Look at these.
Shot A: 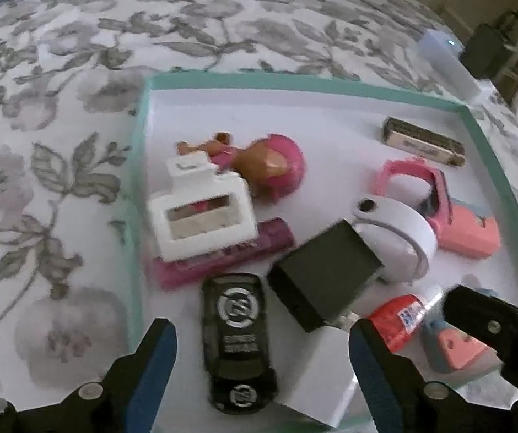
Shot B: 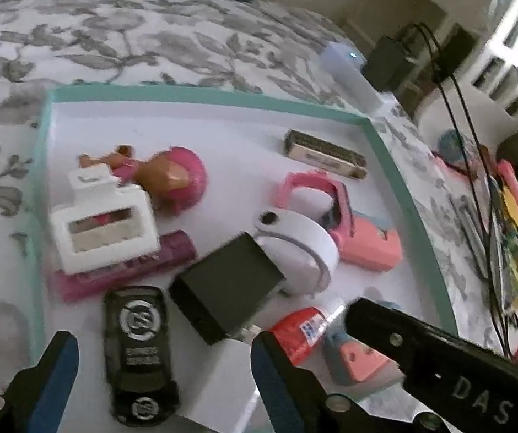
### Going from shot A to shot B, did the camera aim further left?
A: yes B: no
B

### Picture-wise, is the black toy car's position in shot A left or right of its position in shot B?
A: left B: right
B

